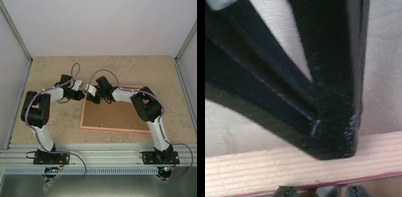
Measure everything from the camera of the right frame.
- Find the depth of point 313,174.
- 0.10 m
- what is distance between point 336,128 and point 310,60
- 0.03 m
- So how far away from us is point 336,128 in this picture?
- 0.08 m
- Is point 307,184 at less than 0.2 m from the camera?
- Yes
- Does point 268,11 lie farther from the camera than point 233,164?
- Yes
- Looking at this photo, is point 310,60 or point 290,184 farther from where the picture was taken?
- Point 290,184
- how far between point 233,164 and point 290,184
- 0.02 m
